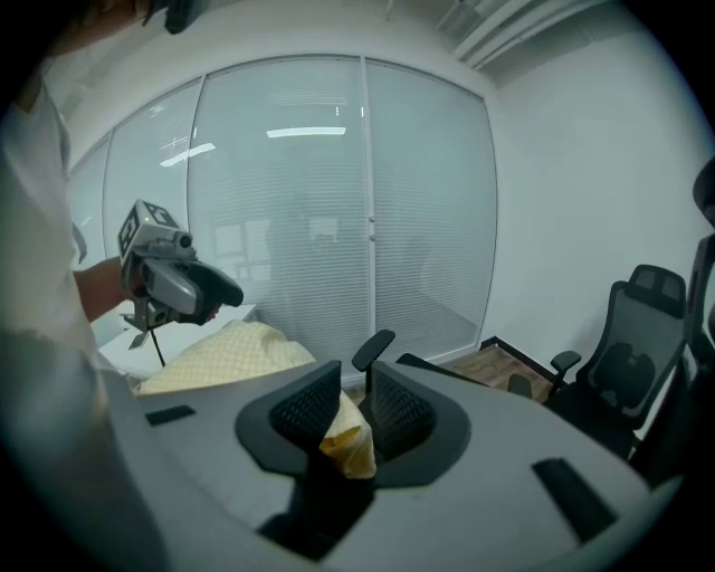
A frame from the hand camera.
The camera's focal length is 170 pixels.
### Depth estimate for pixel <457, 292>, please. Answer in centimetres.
117.8 cm

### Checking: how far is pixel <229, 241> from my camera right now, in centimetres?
80.6 cm

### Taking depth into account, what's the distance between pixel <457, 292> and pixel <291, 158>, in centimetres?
142.3 cm

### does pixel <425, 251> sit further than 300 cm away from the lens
No

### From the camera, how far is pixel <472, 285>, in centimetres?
119.5 cm

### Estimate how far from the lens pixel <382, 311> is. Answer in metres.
1.090 m

